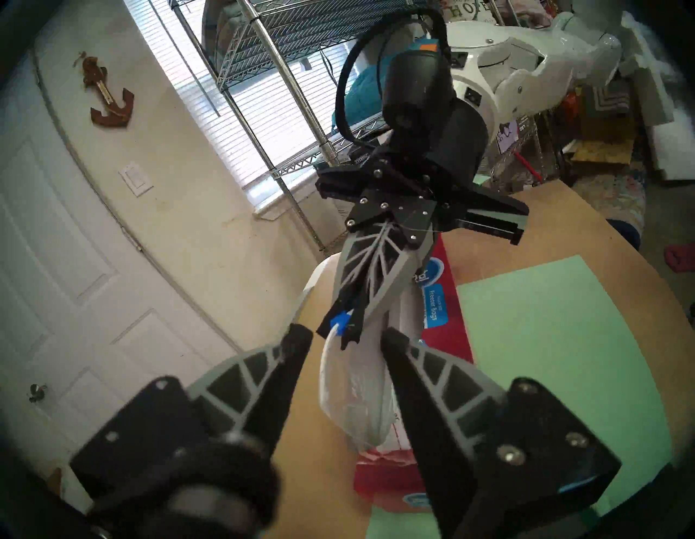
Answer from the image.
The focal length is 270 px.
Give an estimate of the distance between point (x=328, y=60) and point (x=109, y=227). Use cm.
approx. 118.0 cm

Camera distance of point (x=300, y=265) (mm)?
approx. 1175 mm

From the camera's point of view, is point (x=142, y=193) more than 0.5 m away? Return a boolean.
true

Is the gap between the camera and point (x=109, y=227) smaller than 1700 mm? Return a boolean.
true

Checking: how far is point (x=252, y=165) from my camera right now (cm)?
approx. 106.4 cm

